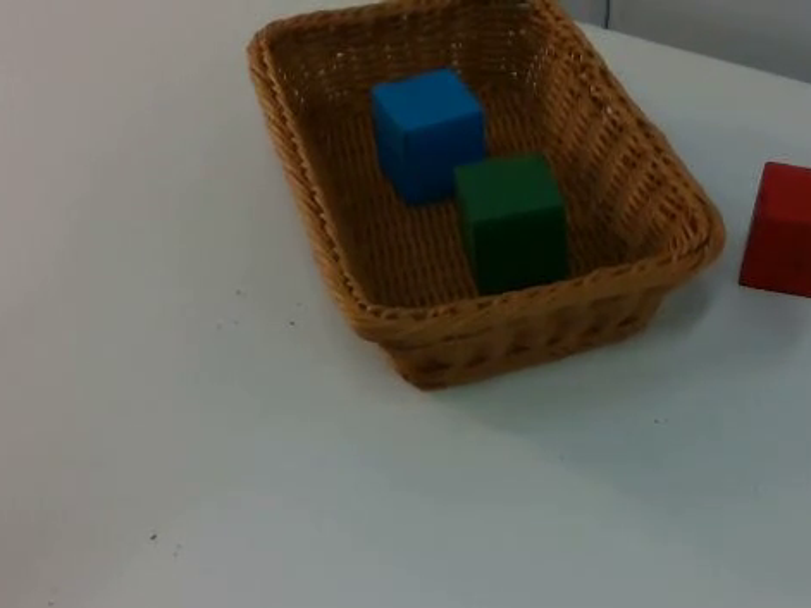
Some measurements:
teleop here, will the blue cube near (427, 119) fit between the pads at 5 cm open? (yes/no) no
How much is the distance from the green cube near (508, 197) to the basket near (646, 228) (cm)? 8.0
How far is the red cube near (803, 205) from where the picture was taken (cm)? 55.0
Not the pixel distance, the real one: how far is the blue cube near (427, 119) from the red cube near (803, 205) (cm)? 20.7
